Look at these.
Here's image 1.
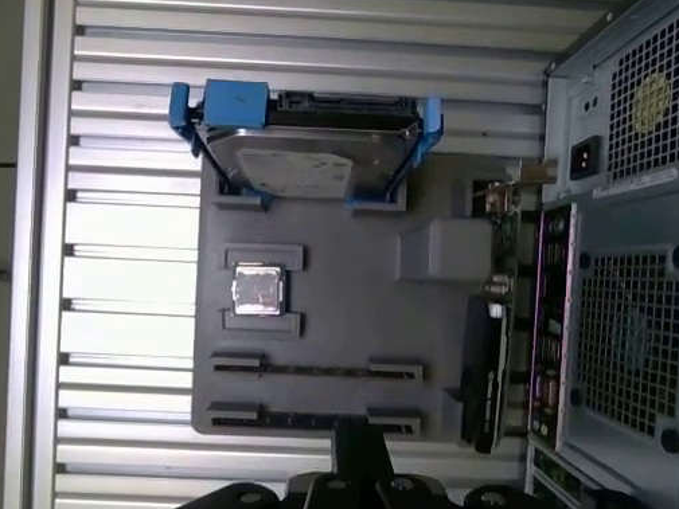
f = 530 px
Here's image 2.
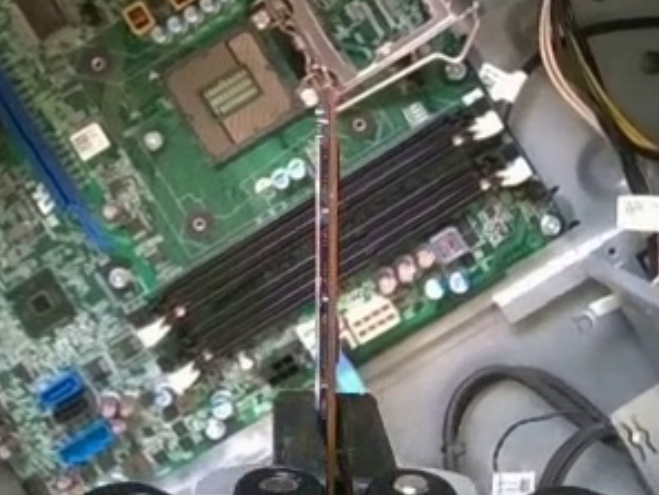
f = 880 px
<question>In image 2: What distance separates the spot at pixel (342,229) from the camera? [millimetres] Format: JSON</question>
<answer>{"value_mm": 346}</answer>
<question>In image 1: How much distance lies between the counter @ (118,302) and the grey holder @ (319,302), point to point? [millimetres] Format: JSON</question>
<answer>{"value_mm": 144}</answer>
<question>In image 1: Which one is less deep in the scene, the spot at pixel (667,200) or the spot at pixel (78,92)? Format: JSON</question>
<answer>{"value": "spot at pixel (667,200)"}</answer>
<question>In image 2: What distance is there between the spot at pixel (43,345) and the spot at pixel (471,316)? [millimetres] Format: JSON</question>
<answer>{"value_mm": 176}</answer>
